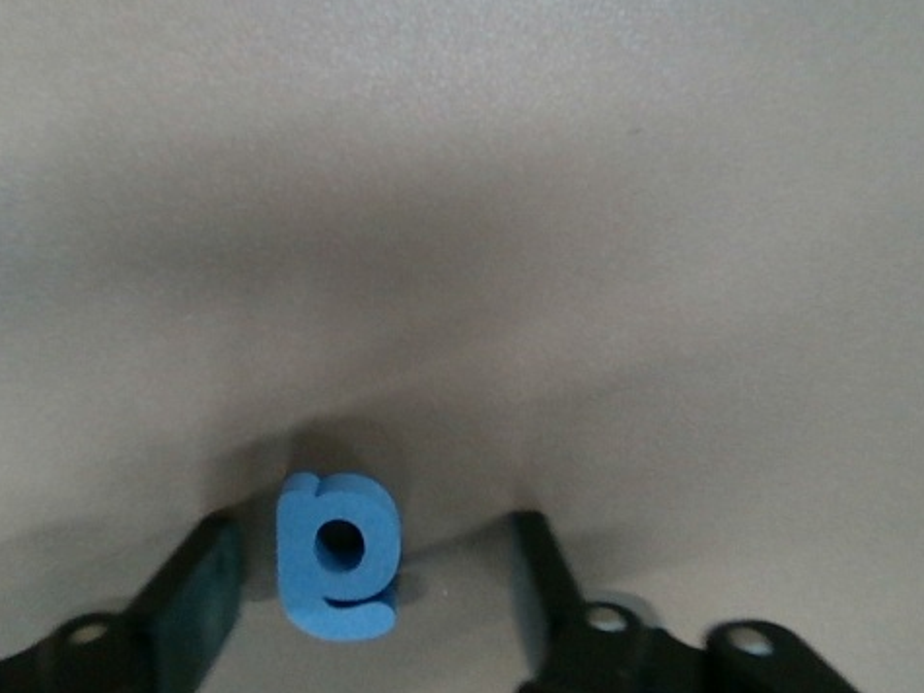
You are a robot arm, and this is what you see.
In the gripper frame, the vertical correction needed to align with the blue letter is 1.0 centimeters up.
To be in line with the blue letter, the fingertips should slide 0.6 centimeters to the left.
